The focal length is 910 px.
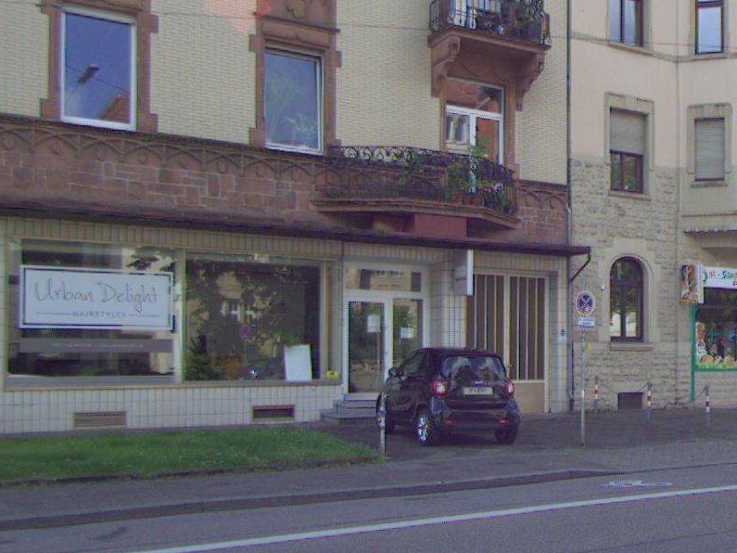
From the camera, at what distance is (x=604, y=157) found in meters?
21.5

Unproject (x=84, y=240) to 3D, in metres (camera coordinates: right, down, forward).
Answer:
(-4.89, -0.58, 17.62)

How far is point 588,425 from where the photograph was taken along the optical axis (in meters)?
16.5

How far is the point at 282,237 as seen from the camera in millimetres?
18234

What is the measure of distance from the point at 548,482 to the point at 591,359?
1072cm

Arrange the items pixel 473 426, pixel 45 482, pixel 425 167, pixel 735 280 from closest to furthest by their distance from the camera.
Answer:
pixel 45 482
pixel 473 426
pixel 425 167
pixel 735 280

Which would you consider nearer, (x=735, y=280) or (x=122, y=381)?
(x=122, y=381)

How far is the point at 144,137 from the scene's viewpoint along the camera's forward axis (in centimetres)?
1742

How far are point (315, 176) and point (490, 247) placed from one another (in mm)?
4146

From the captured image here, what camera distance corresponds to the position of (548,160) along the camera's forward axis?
2085cm

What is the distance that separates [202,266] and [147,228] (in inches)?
236

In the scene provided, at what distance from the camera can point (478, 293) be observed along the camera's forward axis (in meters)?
20.2

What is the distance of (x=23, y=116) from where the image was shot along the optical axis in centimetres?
1664

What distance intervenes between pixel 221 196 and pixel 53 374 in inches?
163

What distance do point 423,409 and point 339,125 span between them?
6.68 m

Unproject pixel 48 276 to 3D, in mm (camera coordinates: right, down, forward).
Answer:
(-5197, 50, 16646)

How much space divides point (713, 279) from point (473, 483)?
44.7 feet

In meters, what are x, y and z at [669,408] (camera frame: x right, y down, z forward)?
(6.78, 2.85, 19.72)

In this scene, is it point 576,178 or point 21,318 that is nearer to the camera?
point 21,318

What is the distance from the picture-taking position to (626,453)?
1363 cm

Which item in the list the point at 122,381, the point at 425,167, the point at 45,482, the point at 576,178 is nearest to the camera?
the point at 45,482

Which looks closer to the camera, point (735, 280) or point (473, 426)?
point (473, 426)

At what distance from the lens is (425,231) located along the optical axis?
18402 mm
